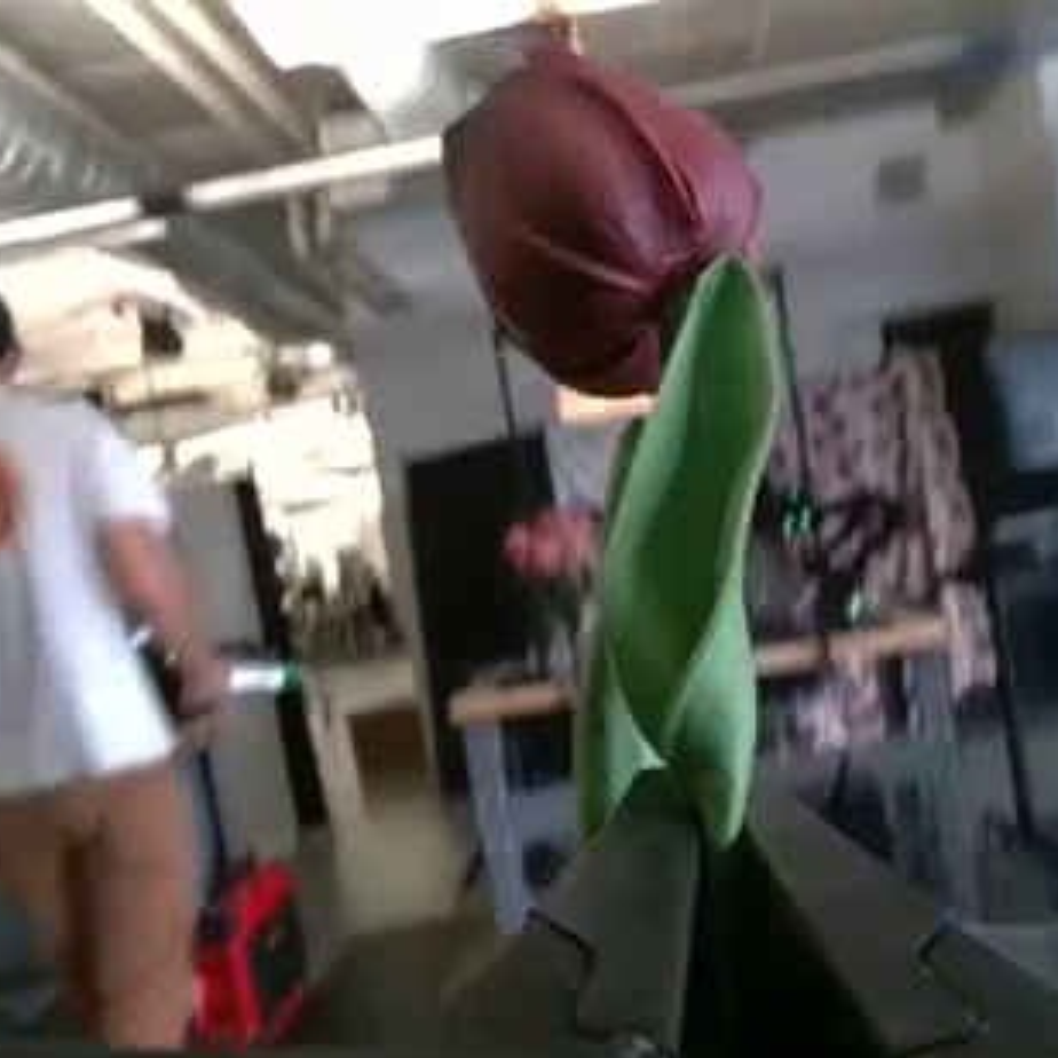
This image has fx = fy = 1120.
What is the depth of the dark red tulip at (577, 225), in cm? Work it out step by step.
Physical size ≈ 2.7 cm
Opposite edges: (499, 324), (674, 103)
Size in the image = √((674 − 499)² + (324 − 103)²) = 282 px
Distance = focal length × physical size / size in the image = 1120 × 2.7 / 282 = 10.7 cm
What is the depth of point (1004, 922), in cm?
283.3
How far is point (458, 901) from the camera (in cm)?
363.9
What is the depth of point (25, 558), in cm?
173.3
